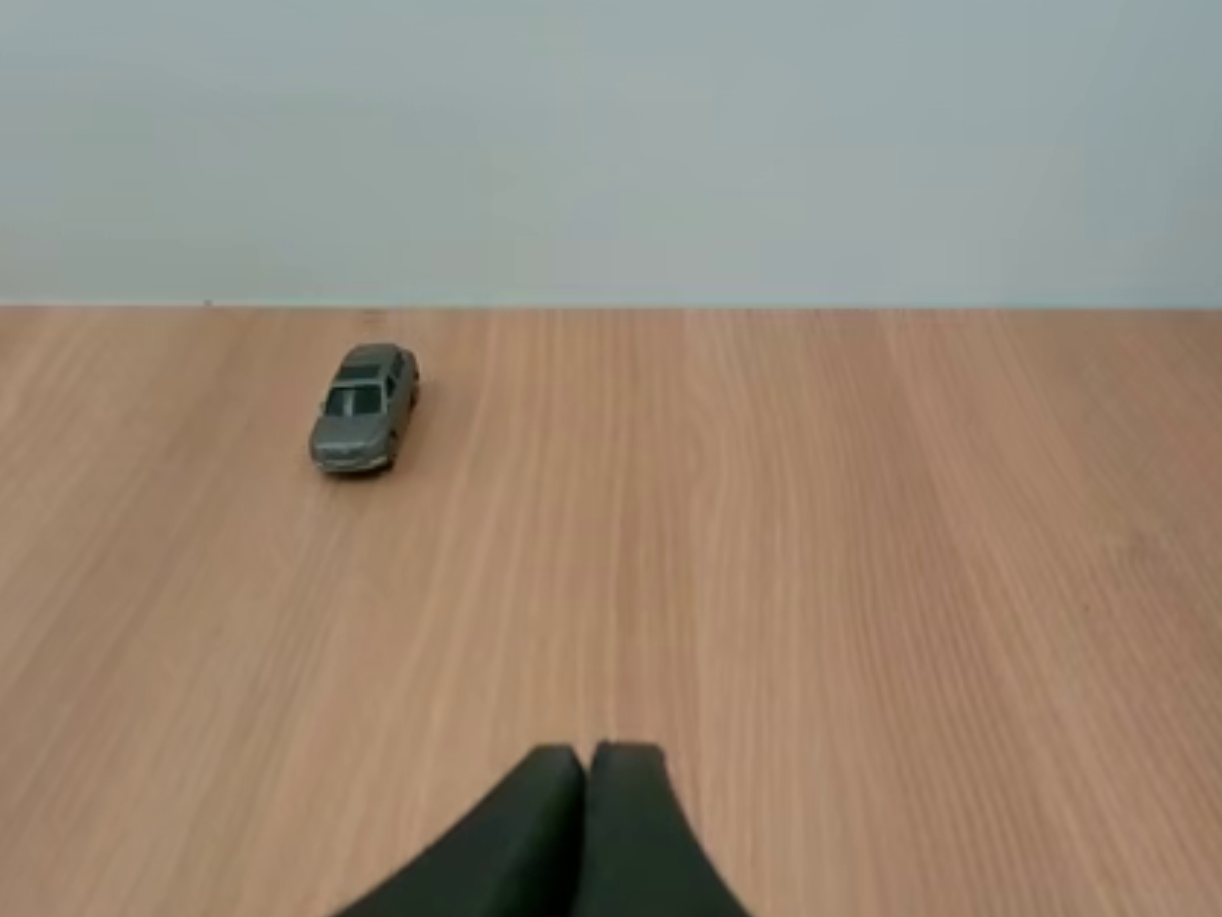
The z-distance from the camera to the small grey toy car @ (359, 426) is 0.372m.
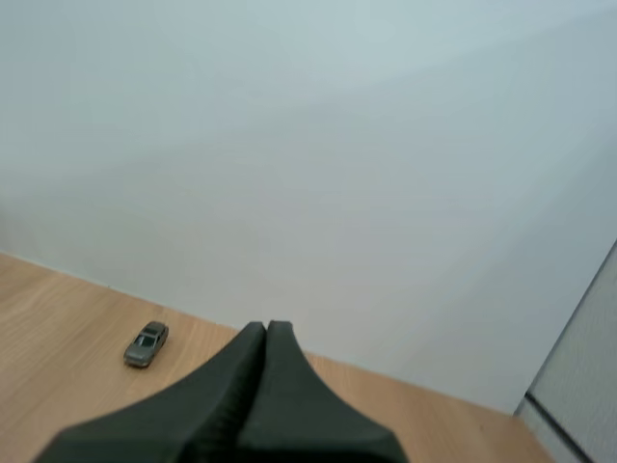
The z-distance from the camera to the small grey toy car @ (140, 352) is 0.369m.
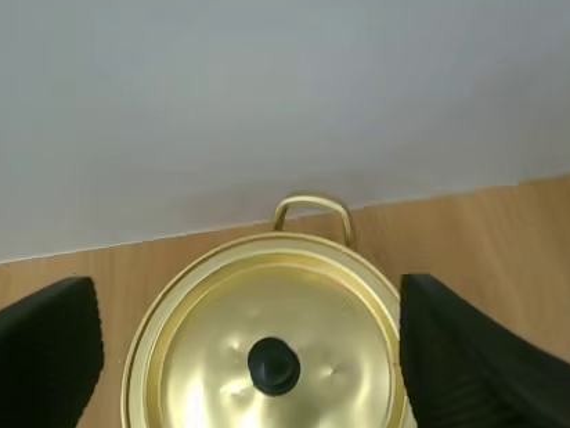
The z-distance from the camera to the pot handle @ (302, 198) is 0.340m.
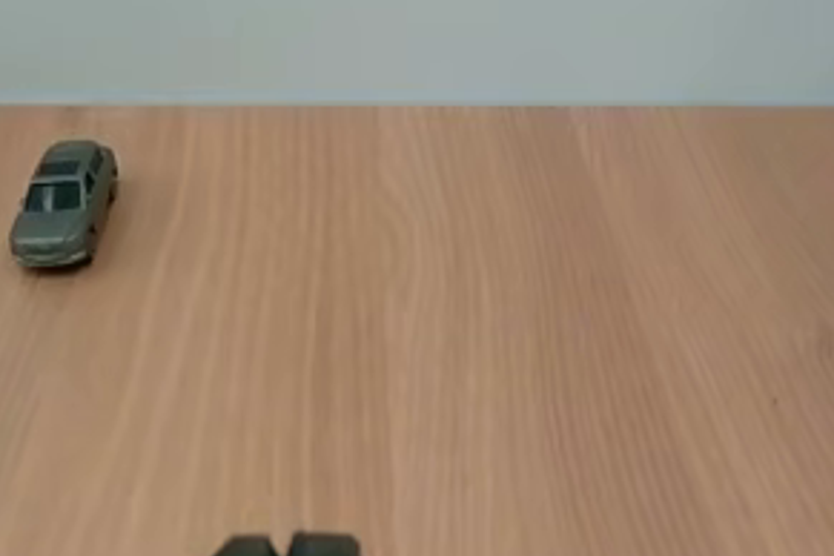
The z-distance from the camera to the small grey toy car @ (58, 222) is 0.372m.
